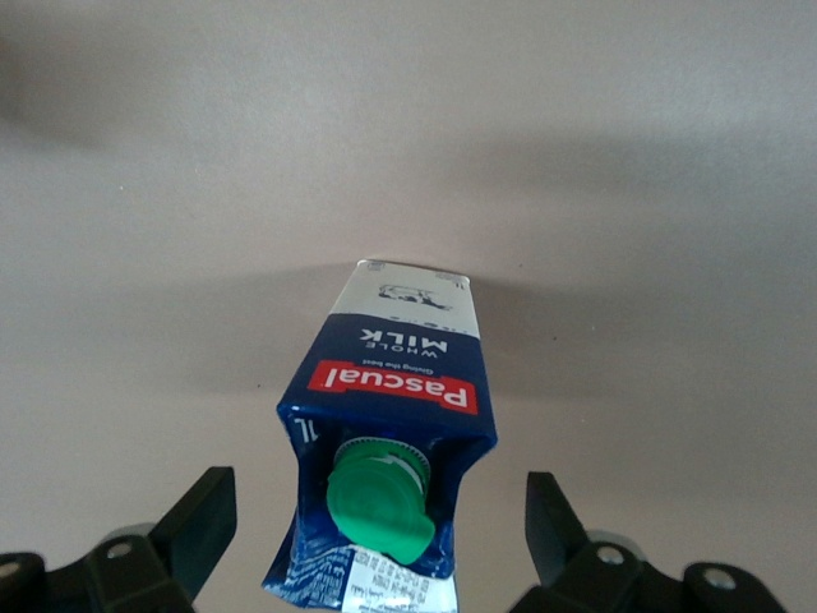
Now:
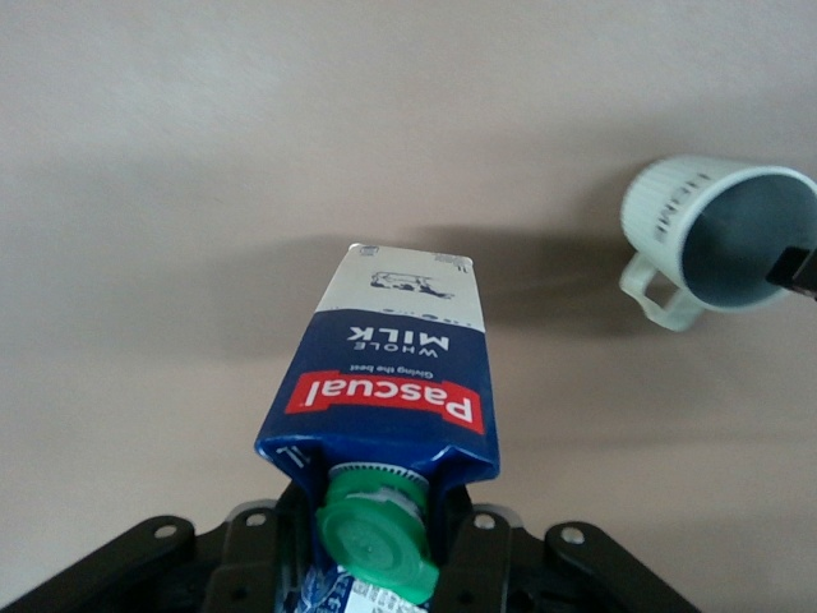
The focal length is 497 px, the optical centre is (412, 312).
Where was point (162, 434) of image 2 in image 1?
hidden
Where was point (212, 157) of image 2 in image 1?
[564, 293]
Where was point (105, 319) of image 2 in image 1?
hidden
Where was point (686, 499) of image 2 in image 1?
out of view
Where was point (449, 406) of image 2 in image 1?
moved
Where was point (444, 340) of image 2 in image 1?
moved
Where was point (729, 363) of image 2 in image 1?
out of view
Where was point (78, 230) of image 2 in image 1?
hidden
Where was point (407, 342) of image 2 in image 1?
moved
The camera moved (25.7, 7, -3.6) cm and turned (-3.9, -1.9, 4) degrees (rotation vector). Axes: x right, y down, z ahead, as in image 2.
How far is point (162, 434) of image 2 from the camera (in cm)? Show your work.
Same point in image 1: hidden, so can't triangulate
Estimated depth ~ 46.3 cm
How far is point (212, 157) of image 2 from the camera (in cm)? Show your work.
Same point in image 1: (564, 293)
Lens distortion: small
Corrected for the turn = (564, 293) rotated by (3.9, 1.9, -4) degrees = (580, 247)
Disparity in x = 580 - 212 = 368 px
Pixels from centre = 580 - 412 = 168 px
Depth = (focal length * move right - pixels from centre * move ahead) / disparity = (497 * 25.7 - 168 * (-3.6)) / 368 = (12772.9 - (-604.8)) / 368 = 13377.7 / 368 = 36.4 cm
